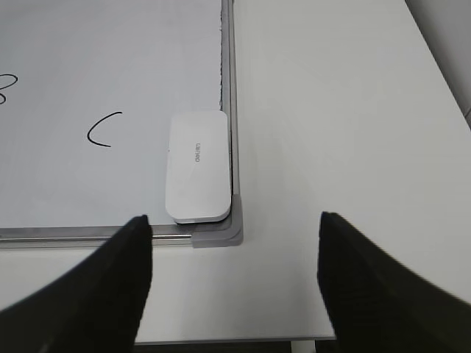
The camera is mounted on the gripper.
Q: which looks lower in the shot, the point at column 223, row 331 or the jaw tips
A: the point at column 223, row 331
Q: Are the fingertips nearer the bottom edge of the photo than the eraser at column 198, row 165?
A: yes
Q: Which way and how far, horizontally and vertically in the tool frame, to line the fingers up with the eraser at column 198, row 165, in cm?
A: 3.3 cm left and 8.5 cm down
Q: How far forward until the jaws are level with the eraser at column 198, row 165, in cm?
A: 24.4 cm
